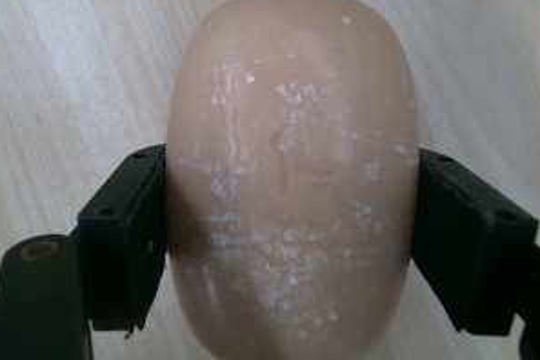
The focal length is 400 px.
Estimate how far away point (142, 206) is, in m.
0.07
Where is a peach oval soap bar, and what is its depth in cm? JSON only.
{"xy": [293, 133], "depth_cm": 6.9}
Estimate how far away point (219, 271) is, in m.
0.07
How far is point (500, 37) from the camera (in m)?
0.12
